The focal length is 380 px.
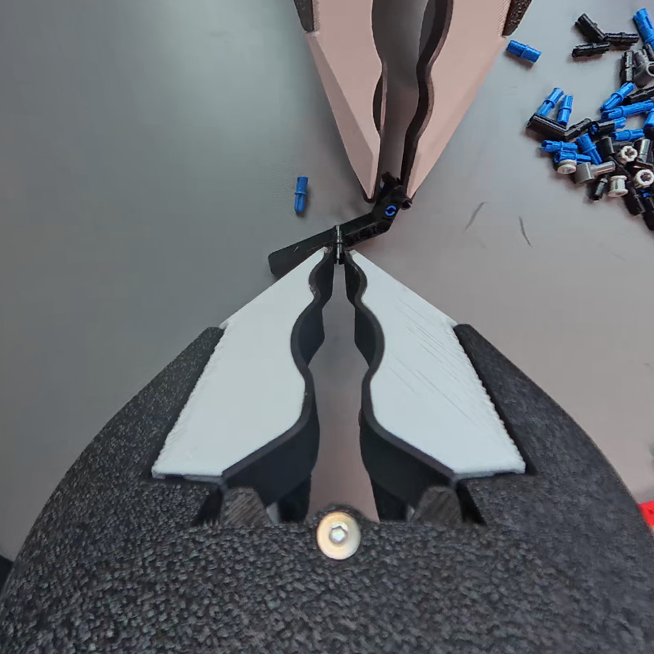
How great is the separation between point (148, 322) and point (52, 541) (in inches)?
4.82

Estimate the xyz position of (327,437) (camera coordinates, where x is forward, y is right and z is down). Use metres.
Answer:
(0.170, 0.001, 0.046)

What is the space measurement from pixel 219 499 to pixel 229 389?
0.02m

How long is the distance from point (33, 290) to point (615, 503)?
210 millimetres

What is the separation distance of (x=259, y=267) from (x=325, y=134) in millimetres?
70

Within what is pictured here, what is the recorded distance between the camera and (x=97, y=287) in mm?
171

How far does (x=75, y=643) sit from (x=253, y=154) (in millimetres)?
169

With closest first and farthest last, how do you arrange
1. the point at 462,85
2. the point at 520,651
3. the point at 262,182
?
the point at 520,651 → the point at 462,85 → the point at 262,182

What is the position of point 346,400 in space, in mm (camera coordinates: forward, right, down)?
(170, 9, 30)

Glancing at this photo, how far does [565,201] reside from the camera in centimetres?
16.9

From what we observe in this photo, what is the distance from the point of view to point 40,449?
171 mm

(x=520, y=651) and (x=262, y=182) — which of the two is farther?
(x=262, y=182)

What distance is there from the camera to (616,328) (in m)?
0.17

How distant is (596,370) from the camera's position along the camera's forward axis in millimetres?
169

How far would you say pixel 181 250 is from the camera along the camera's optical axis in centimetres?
17.1

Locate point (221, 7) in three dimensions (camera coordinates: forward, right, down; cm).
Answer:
(17.0, -5.0, -15.4)

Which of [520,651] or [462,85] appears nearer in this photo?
[520,651]

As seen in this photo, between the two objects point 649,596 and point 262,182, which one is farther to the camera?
point 262,182

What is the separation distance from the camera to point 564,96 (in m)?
0.17

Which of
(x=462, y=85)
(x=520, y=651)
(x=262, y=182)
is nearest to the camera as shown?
(x=520, y=651)

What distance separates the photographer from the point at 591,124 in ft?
0.54

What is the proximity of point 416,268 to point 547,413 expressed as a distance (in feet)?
0.35

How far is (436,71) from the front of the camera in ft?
0.39
